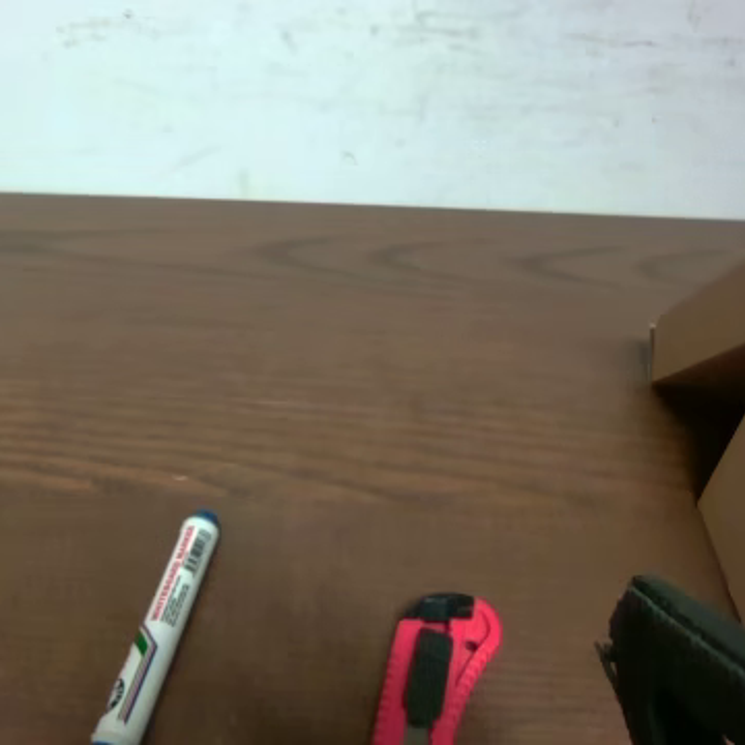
| the red utility knife left/right of gripper | Right |
| the red utility knife above/below tool axis (wrist cam) | 12.2cm down |
| the white marker lateral displacement | 4.3cm to the left |
